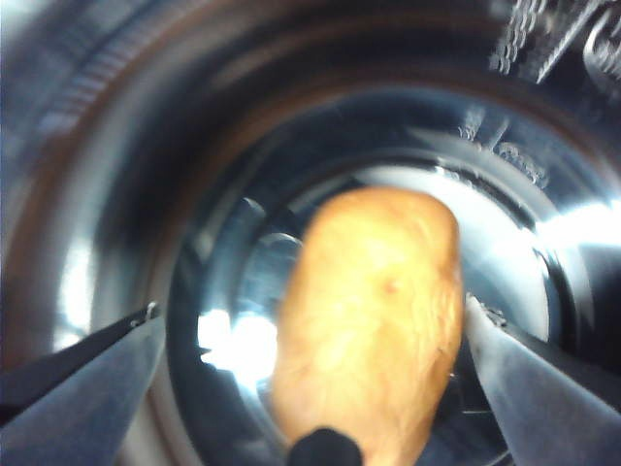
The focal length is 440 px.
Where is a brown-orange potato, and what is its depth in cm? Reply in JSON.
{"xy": [374, 311], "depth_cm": 11.1}
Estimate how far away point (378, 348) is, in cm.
10.9
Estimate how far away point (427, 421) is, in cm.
11.5
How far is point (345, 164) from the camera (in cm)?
19.2
